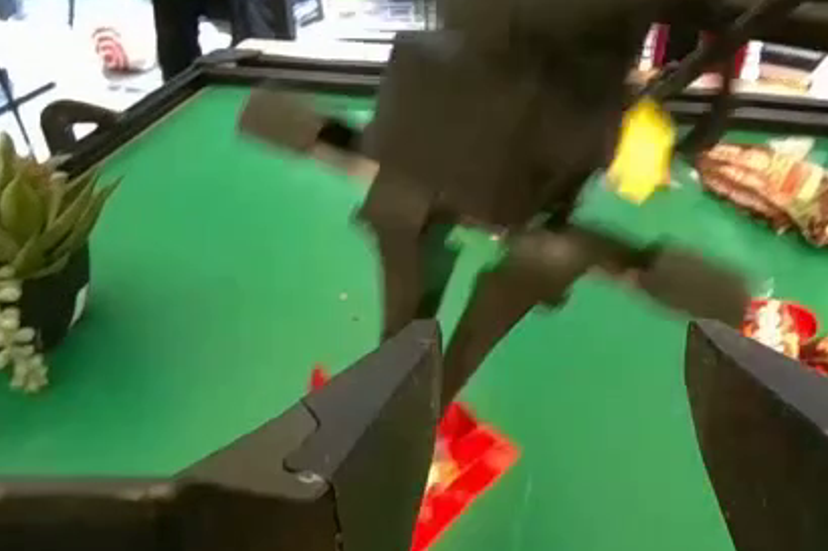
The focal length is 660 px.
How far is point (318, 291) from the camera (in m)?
0.444
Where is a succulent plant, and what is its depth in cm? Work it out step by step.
Location: (21, 214)
Opposite edges: (0, 265), (41, 161)
Size in the image = √((41 − 0)² + (265 − 161)²) = 112 px
Physical size ≈ 6.2 cm
Depth = focal length × physical size / size in the image = 660 × 6.2 / 112 = 36.5 cm
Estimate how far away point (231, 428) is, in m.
0.346
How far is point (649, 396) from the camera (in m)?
0.373
